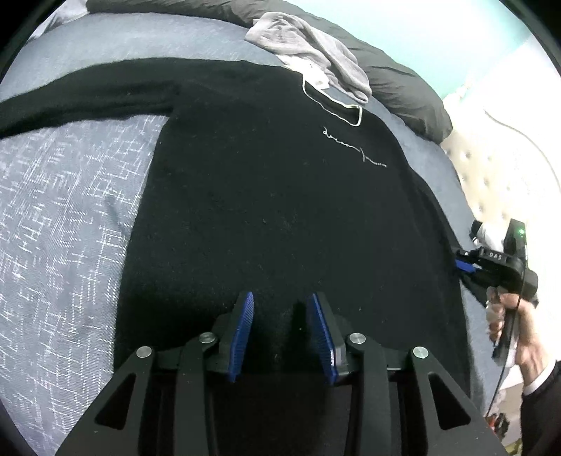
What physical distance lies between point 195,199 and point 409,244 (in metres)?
0.24

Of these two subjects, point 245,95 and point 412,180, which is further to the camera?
point 412,180

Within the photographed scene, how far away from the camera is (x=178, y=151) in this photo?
0.13 m

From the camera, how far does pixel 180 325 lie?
0.10 m

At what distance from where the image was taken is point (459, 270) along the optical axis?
0.866 feet

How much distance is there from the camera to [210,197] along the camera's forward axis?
0.14m

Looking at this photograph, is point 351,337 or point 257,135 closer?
point 351,337

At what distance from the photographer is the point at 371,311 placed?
0.535ft

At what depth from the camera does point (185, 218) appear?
0.398 ft

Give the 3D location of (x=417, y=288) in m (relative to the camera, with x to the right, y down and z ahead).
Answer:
(0.156, 0.057, 0.207)

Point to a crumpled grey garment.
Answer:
(315,46)

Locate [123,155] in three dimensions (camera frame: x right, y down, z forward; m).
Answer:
(-0.113, -0.059, 0.116)

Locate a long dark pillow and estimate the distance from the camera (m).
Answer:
[403, 87], 0.647 m

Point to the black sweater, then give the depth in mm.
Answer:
(280, 196), 166 mm

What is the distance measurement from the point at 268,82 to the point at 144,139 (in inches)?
7.90

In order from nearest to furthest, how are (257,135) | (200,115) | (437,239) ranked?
(200,115)
(257,135)
(437,239)

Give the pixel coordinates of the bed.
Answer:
[63, 210]

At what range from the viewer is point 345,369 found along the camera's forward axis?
0.06m

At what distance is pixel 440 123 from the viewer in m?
0.74

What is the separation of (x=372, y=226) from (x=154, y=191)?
201 mm

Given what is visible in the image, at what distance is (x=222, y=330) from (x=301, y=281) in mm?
74
